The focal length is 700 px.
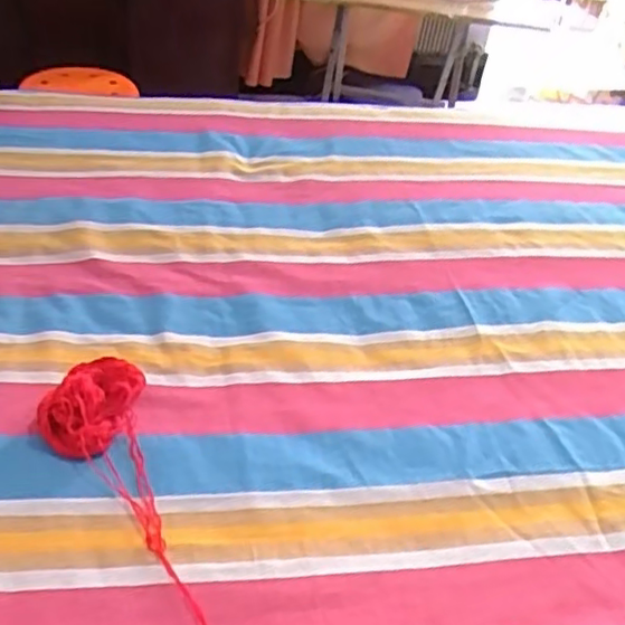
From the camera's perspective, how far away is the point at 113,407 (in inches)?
24.70

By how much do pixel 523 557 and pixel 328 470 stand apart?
0.175 m

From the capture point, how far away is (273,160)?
1053mm

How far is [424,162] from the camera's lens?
110.4 centimetres

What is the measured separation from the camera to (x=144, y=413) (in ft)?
2.151

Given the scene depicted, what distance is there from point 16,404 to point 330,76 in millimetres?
1726

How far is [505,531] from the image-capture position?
616mm

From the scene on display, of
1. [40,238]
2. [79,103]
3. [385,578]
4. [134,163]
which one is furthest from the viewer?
[79,103]

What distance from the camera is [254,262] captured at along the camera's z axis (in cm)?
86.9

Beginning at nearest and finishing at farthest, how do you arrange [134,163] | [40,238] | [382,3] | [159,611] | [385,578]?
[159,611], [385,578], [40,238], [134,163], [382,3]

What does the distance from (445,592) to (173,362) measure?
1.080 feet

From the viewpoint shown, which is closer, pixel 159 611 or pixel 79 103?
pixel 159 611

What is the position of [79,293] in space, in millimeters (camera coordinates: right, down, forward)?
(-267, -22, 785)

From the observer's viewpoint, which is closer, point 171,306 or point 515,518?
point 515,518

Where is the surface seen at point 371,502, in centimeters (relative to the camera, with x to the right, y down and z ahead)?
(5.1, 16.4, 62.1)

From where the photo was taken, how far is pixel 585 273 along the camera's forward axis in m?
0.940

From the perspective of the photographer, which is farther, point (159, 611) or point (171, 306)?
point (171, 306)

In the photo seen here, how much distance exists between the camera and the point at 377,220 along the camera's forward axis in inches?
37.62

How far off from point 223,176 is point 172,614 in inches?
25.52

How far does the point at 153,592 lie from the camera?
532 millimetres

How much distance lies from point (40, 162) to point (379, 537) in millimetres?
717

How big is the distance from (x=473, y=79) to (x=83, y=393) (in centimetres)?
233.2

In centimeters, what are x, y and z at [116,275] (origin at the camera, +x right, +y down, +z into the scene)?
(-23.1, -4.4, 80.7)
